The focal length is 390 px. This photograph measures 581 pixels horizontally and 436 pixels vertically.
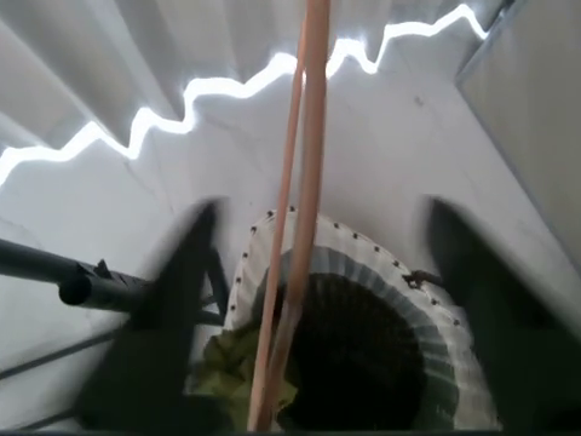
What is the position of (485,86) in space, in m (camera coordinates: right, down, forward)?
(0.553, -0.372, 1.091)

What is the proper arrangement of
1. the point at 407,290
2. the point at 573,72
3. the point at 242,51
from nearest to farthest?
the point at 407,290 < the point at 573,72 < the point at 242,51

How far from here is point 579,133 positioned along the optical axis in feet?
2.914

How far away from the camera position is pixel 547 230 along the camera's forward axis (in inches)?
41.41

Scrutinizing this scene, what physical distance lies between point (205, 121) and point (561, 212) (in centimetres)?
100.3

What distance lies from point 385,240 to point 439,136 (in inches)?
14.11

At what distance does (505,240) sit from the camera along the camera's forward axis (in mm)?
1040

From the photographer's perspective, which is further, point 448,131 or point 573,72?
point 448,131

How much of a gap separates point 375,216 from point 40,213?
929 millimetres

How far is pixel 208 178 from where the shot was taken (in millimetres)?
1099

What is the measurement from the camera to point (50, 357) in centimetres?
98.0

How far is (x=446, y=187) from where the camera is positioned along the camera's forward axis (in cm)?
108.8

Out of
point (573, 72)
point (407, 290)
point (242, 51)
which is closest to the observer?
point (407, 290)

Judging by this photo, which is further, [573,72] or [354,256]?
[573,72]

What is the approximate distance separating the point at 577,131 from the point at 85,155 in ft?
4.203

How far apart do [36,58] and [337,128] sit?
0.747m

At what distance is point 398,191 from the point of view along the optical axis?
1.084 m

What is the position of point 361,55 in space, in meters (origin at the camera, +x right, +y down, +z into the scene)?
(0.213, -0.491, 1.167)

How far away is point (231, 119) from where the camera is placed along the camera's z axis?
114.5 cm

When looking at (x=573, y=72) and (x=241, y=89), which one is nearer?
(x=573, y=72)

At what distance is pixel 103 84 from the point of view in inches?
36.76

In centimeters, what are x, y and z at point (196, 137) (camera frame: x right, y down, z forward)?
(-27.2, -23.4, 113.2)

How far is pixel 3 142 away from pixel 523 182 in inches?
56.18
